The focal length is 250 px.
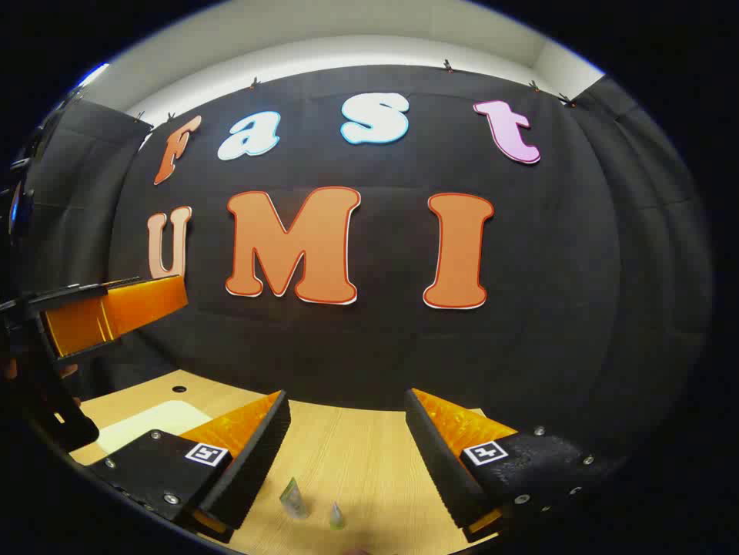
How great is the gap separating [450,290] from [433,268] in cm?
6.8

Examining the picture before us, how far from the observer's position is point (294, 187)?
550 millimetres

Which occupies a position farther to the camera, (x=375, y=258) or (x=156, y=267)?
(x=156, y=267)

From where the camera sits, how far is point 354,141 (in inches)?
21.07

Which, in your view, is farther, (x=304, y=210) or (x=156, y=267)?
(x=156, y=267)

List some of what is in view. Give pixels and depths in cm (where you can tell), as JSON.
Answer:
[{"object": "black cloth wall", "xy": [343, 347], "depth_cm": 57.4}, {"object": "table", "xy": [357, 462], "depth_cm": 40.7}, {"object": "cream suitcase", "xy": [153, 422]}]

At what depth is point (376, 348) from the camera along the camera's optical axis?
57.0 centimetres

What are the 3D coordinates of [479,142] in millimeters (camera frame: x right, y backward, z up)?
(279, -504, 379)

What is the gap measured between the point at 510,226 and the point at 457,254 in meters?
0.161

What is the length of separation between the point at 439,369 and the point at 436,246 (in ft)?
1.084

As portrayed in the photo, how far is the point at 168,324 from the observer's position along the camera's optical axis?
62.7 centimetres

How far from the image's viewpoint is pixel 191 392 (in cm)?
58.2

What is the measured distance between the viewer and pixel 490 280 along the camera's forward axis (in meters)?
0.536

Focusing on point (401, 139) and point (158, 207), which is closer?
point (401, 139)

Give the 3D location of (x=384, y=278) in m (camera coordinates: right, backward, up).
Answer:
(0.033, -0.549, -0.002)

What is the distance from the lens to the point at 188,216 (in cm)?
58.7

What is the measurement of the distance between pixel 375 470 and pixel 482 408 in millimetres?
367

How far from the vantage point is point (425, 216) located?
1.745 feet
